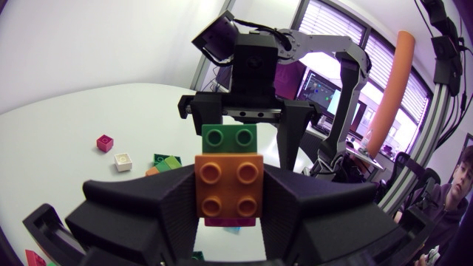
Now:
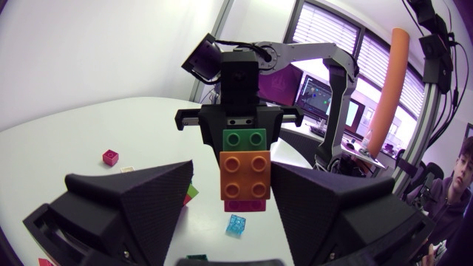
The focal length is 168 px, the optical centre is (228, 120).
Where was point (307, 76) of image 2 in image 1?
[310, 71]
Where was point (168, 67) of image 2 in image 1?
[169, 54]
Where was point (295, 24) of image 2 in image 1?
[300, 19]
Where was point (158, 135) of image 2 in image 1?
[156, 122]
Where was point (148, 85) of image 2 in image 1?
[148, 72]
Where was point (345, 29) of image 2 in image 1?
[351, 27]
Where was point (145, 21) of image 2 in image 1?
[148, 6]
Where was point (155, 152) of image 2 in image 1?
[152, 140]
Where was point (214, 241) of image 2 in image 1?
[211, 236]
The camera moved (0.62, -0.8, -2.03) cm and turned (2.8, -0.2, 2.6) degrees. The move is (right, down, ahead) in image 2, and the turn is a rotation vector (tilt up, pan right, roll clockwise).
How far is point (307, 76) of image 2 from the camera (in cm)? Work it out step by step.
Match in image 1: (310, 71)
Lens distortion: too large to triangulate
Depth ≈ 159.1 cm
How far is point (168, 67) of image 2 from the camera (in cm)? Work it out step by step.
Match in image 1: (169, 54)
Lens distortion: too large to triangulate
Depth ≈ 100.9 cm
